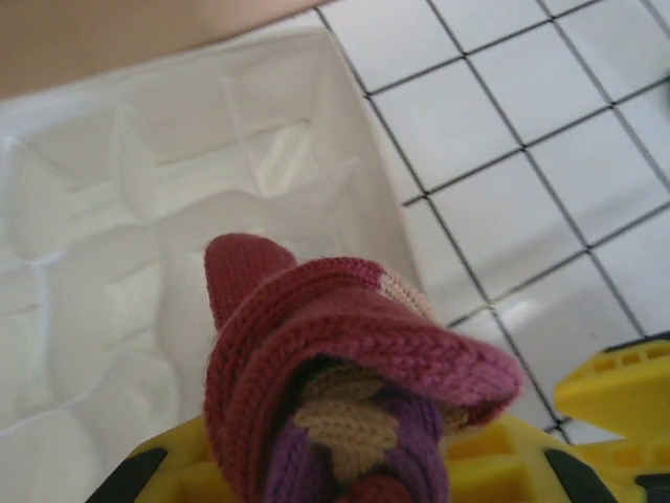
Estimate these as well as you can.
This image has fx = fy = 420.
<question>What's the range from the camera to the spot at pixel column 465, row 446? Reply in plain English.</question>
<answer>The depth is 65 millimetres.</answer>
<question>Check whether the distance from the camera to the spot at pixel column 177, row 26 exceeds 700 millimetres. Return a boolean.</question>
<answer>False</answer>
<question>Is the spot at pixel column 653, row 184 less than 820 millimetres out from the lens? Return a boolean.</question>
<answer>True</answer>
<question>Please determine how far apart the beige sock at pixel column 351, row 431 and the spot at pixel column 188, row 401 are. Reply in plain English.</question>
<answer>Somewhere around 269 millimetres.</answer>
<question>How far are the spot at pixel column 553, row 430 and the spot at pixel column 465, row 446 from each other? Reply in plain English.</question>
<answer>I'd say 297 millimetres.</answer>
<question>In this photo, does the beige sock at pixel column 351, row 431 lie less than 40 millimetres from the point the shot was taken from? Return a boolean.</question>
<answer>False</answer>
